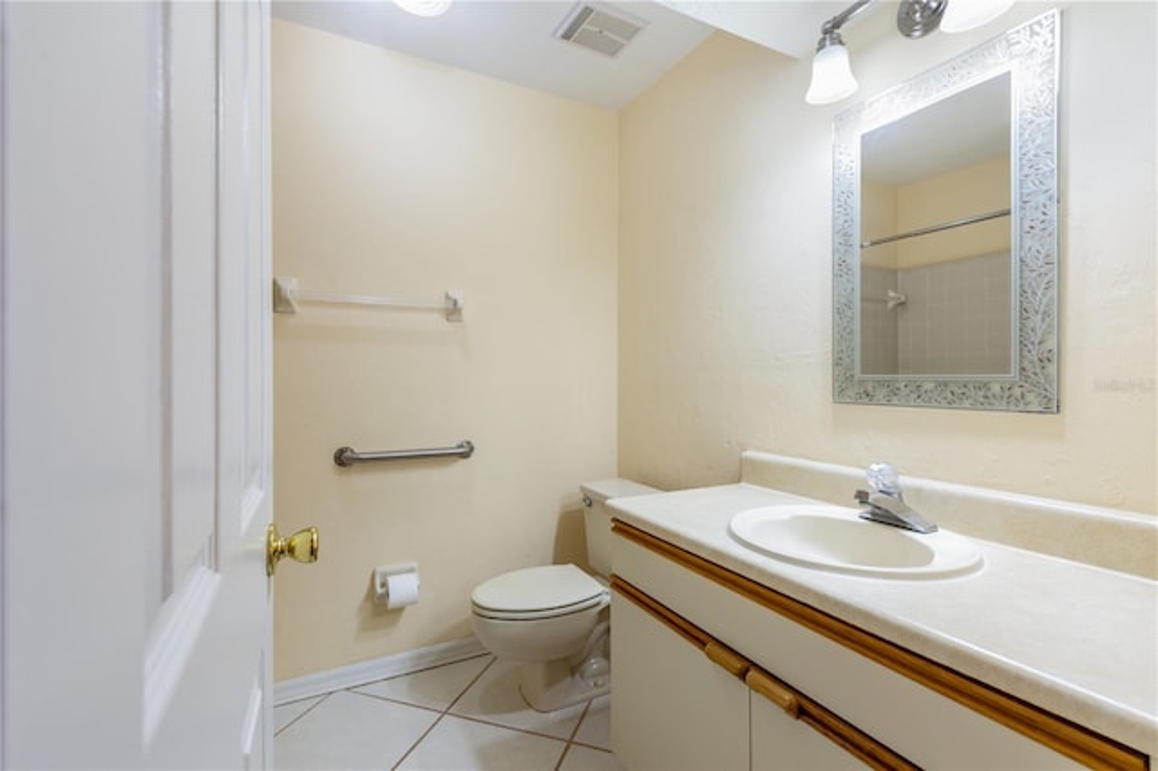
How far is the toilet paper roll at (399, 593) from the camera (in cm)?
179.4
